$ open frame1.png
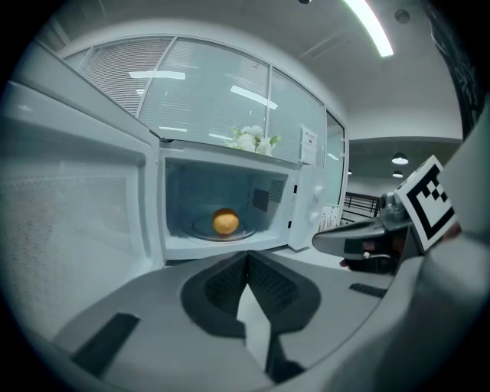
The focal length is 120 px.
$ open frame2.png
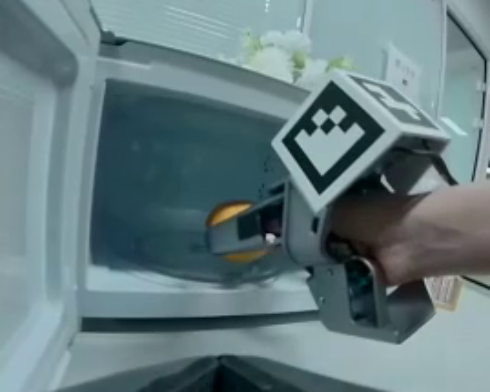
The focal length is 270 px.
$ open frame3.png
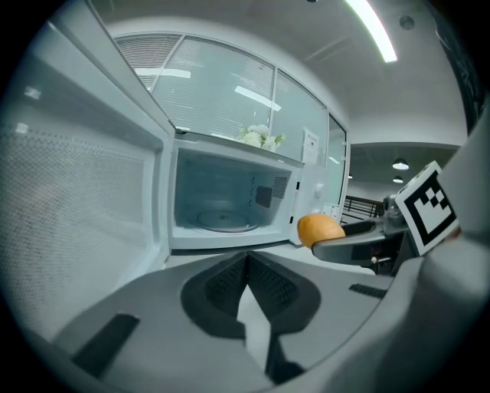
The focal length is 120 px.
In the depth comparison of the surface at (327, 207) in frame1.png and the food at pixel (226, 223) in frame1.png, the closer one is the food at pixel (226, 223) in frame1.png.
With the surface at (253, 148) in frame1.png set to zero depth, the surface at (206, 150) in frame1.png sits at -0.115 metres.
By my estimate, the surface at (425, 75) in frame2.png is 1.464 metres from the camera.
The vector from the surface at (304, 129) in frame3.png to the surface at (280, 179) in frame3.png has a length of 1.321 metres.
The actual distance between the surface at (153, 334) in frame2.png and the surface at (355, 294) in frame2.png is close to 0.185 metres.
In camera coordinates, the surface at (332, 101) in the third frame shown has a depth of 1.484 metres.
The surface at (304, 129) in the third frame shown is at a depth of 1.229 metres.
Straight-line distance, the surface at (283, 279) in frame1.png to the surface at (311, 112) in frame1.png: 1.933 metres.
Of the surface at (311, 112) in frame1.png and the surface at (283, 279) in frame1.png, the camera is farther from the surface at (311, 112) in frame1.png.
